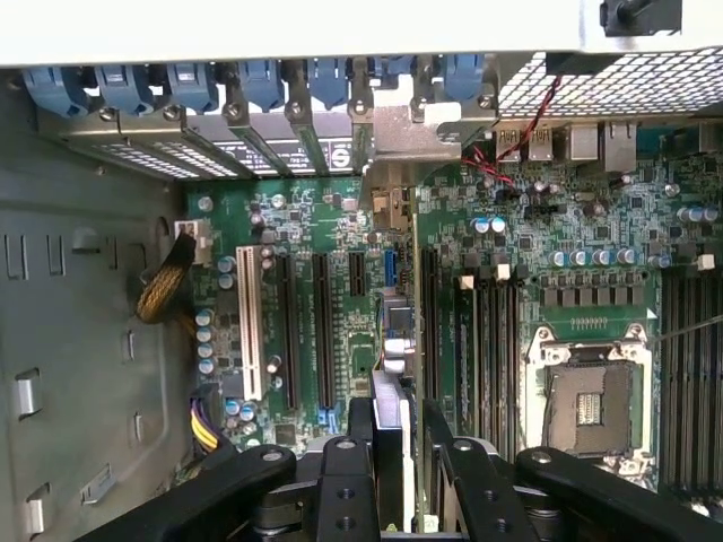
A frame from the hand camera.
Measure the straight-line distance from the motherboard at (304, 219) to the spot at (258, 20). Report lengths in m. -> 0.157
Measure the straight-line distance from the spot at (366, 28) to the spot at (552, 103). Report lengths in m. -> 0.125
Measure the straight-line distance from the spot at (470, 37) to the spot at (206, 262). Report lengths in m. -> 0.189
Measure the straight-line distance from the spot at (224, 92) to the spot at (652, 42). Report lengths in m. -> 0.119
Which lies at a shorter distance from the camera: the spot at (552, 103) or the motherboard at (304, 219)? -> spot at (552, 103)
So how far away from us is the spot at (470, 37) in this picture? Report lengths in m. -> 0.102
